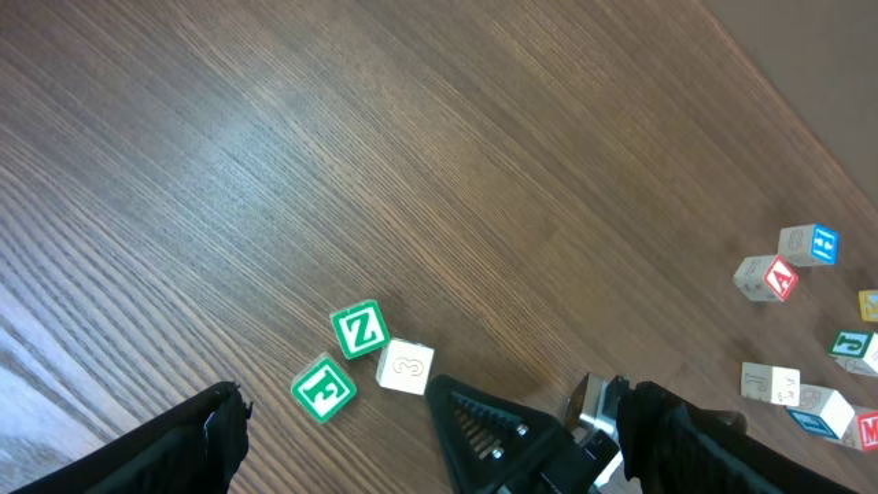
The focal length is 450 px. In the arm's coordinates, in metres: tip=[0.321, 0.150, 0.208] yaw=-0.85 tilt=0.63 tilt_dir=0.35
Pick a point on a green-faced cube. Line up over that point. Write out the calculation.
Green-faced cube: at (358, 321)
Spot straight below the gripper: (359, 339)
Error right in the image ≈ -0.001 m
Error up in the image ≈ 0.011 m
Image right, in the arm's axes = (cos(yaw), sin(yaw)) = (cos(-0.85), sin(-0.85)) = (0.660, -0.751)
Image up, in the arm's axes = (-sin(yaw), cos(yaw)) = (0.751, 0.660)
Move = error right × image right + error up × image up = -0.001 × (0.660, -0.751) + 0.011 × (0.751, 0.660) = (0.008, 0.008) m
Target = tip + move = (0.321, 0.150) + (0.008, 0.008) = (0.329, 0.158) m
Length of the move = √(0.008² + 0.008²) = 0.011 m
Lined up before the move (within 0.02 m)? 0.011 < 0.02, so yes
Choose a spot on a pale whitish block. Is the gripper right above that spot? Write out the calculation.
Pale whitish block: at (406, 357)
Spot straight below the gripper: (359, 339)
Error right in the image ≈ 0.030 m
Error up in the image ≈ -0.011 m
Image right, in the arm's axes = (cos(yaw), sin(yaw)) = (cos(-0.85), sin(-0.85)) = (0.660, -0.751)
Image up, in the arm's axes = (-sin(yaw), cos(yaw)) = (0.751, 0.660)
Move = error right × image right + error up × image up = 0.030 × (0.660, -0.751) + (-0.011) × (0.751, 0.660) = (0.012, -0.030) m
Target = tip + move = (0.321, 0.150) + (0.012, -0.030) = (0.333, 0.120) m
Length of the move = √(0.012² + (-0.030)²) = 0.032 m
Lined up (within 0.02 m)? 0.032 ≥ 0.02, so no
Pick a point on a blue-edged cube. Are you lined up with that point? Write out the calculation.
Blue-edged cube: at (810, 240)
Spot straight below the gripper: (359, 339)
Error right in the image ≈ 0.389 m
Error up in the image ≈ 0.081 m
Image right, in the arm's axes = (cos(yaw), sin(yaw)) = (cos(-0.85), sin(-0.85)) = (0.660, -0.751)
Image up, in the arm's axes = (-sin(yaw), cos(yaw)) = (0.751, 0.660)
Move = error right × image right + error up × image up = 0.389 × (0.660, -0.751) + 0.081 × (0.751, 0.660) = (0.318, -0.239) m
Target = tip + move = (0.321, 0.150) + (0.318, -0.239) = (0.639, -0.089) m
Length of the move = √(0.318² + (-0.239)²) = 0.398 m
Lined up (within 0.02 m)? 0.398 ≥ 0.02, so no
